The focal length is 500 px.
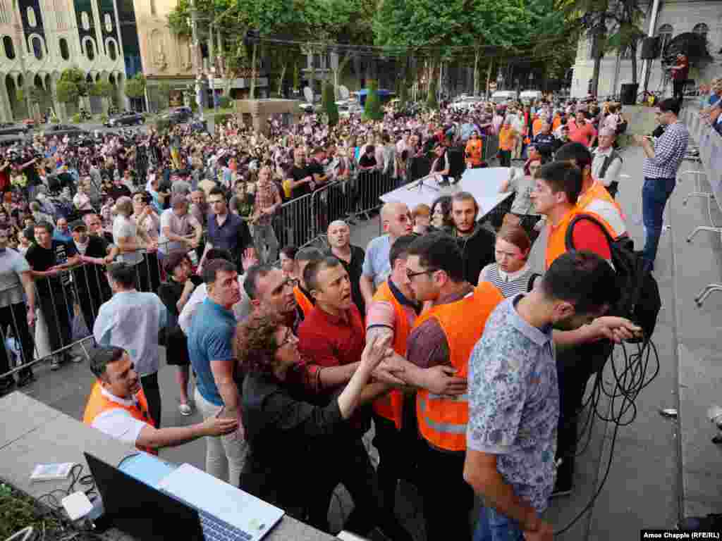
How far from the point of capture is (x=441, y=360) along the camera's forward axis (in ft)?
7.97

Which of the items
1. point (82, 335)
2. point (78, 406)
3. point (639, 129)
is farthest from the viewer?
point (639, 129)

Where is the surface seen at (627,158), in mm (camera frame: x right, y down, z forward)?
(9005, -3805, 16828)

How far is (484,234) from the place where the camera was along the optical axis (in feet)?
16.7

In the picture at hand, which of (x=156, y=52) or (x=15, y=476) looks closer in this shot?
(x=15, y=476)

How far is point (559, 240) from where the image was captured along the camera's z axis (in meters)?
3.47

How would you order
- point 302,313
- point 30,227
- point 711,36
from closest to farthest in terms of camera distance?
point 302,313, point 30,227, point 711,36

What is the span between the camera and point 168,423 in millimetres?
5016

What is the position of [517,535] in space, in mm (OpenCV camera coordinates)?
(735, 1247, 2342)

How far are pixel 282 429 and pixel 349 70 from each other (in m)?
73.2

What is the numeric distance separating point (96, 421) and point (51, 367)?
4.03m

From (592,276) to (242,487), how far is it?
82.7 inches

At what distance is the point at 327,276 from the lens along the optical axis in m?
3.10

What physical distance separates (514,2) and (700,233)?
43.5 meters

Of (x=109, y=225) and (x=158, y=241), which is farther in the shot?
(x=109, y=225)

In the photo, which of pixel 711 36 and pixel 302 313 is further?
pixel 711 36

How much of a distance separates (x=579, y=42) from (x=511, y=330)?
52265 millimetres

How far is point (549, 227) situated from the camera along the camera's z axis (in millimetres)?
3838

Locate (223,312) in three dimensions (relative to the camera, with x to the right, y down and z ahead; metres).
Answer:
(-0.97, 0.30, 3.53)

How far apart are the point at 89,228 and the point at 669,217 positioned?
32.8ft

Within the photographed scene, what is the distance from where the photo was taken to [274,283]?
371 cm

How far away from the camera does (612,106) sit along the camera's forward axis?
17219mm

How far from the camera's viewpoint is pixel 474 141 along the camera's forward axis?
40.5ft
